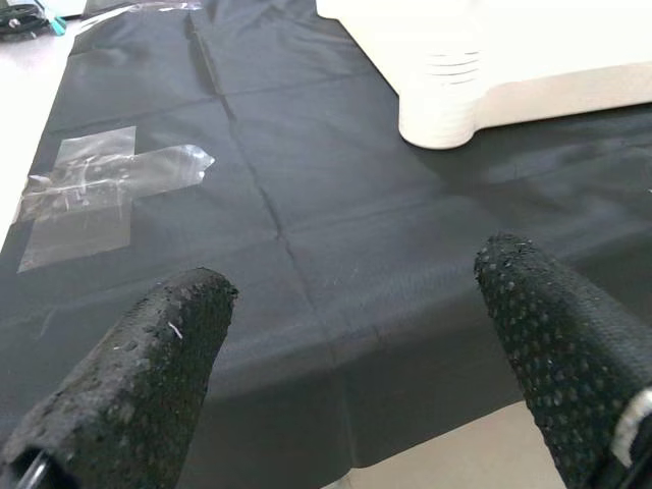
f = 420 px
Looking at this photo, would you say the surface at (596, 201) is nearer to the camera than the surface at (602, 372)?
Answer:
no
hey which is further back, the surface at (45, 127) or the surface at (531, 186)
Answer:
It's the surface at (45, 127).
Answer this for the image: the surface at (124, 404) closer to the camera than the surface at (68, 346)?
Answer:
yes
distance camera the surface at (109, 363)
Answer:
Its depth is about 2.4 inches.
